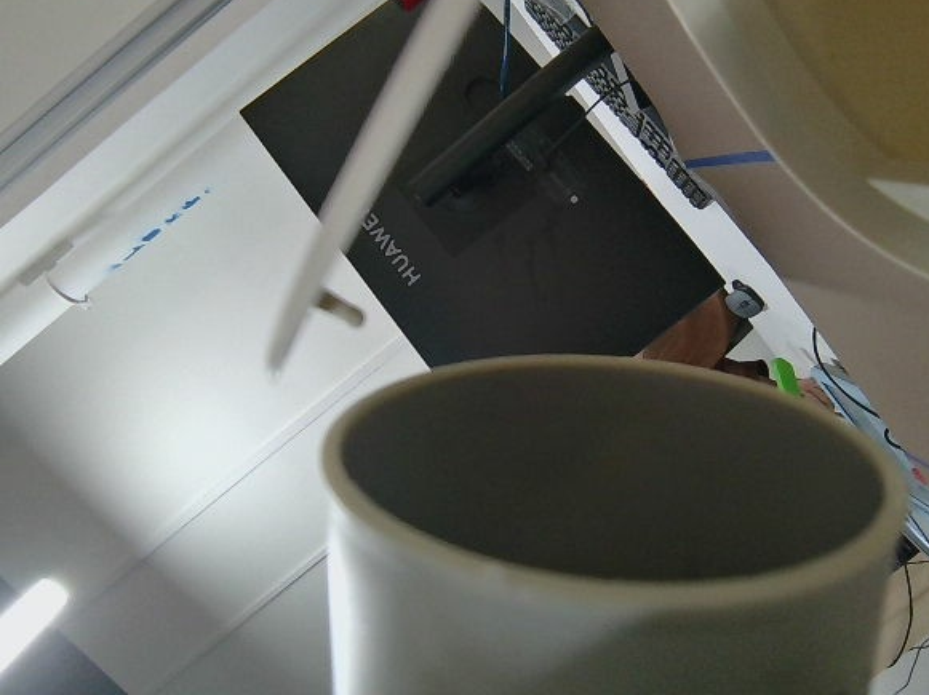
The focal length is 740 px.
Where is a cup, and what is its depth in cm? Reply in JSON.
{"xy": [608, 569], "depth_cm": 14.9}
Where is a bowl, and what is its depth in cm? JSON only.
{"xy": [752, 120], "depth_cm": 18.3}
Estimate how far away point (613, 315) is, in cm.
81.3
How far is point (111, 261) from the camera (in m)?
2.174
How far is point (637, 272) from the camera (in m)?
0.818
